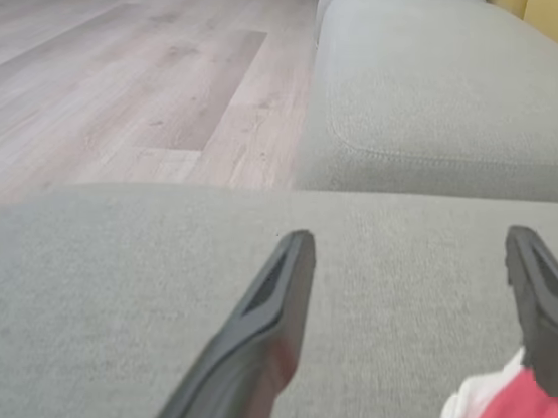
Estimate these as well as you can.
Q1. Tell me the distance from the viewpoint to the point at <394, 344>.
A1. As far as I can tell, the point at <394, 344> is 250 millimetres from the camera.

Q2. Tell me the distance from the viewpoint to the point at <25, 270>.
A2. As far as I can tell, the point at <25, 270> is 331 millimetres from the camera.

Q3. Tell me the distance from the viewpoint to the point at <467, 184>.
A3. As far as I can tell, the point at <467, 184> is 534 millimetres from the camera.

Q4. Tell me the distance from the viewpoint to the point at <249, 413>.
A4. As far as I can tell, the point at <249, 413> is 73 millimetres from the camera.

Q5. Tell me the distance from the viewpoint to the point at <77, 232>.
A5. As far as I can tell, the point at <77, 232> is 366 millimetres from the camera.

